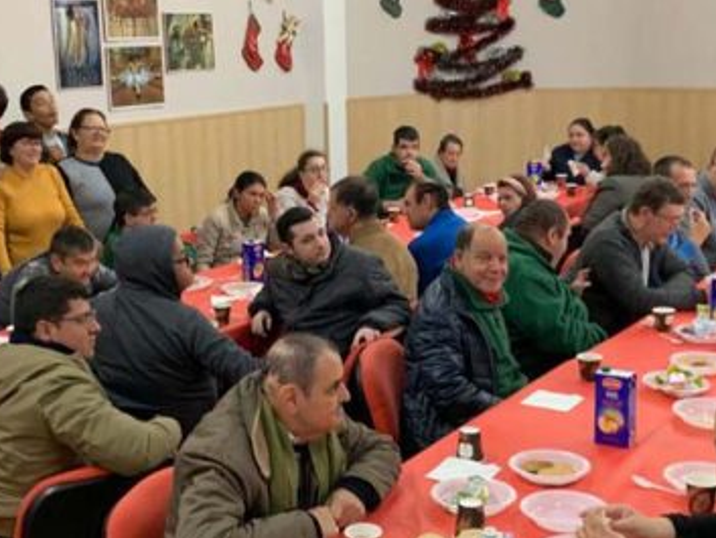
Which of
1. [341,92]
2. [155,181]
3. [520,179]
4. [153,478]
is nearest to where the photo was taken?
[153,478]

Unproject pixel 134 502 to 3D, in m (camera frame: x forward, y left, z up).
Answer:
(2.80, 0.57, -0.60)

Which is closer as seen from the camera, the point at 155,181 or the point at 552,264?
the point at 552,264

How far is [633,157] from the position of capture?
748cm

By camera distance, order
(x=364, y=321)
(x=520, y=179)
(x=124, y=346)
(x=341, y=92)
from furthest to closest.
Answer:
1. (x=341, y=92)
2. (x=520, y=179)
3. (x=364, y=321)
4. (x=124, y=346)

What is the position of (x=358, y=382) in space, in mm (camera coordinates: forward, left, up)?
(4290, 1, -440)

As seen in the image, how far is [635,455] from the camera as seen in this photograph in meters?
3.38

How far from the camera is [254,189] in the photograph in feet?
22.5

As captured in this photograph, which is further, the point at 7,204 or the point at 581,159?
the point at 581,159

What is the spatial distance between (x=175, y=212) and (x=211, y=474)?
7423 millimetres

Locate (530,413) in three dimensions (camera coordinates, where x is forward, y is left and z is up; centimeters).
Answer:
(376, -58, -49)

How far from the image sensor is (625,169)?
24.6ft

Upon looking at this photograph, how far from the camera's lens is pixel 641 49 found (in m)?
13.2

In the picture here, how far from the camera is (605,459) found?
3358 millimetres

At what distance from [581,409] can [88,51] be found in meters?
6.34

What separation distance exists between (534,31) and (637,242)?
8.31m

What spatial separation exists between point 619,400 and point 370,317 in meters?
1.75

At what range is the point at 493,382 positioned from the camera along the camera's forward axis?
418cm

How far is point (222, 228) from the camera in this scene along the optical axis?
6.84 meters

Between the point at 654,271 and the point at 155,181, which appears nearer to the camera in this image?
the point at 654,271

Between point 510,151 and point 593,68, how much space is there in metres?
1.39

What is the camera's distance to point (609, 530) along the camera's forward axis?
8.59 feet

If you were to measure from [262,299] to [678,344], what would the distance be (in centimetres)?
188
